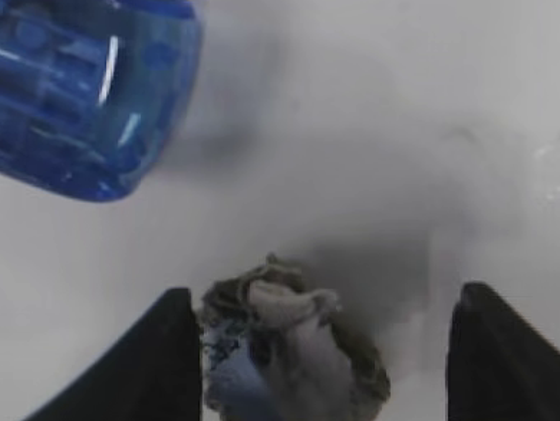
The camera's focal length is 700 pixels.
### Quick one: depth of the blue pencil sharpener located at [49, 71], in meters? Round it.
Close to 0.11 meters.

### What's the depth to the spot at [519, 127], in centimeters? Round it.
Its depth is about 12 centimeters.

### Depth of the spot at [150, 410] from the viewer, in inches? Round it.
About 4 inches from the camera.

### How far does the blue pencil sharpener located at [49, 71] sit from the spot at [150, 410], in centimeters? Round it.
I get 5 centimeters.

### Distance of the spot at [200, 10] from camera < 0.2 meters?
Yes.

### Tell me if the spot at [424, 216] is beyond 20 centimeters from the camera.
No.

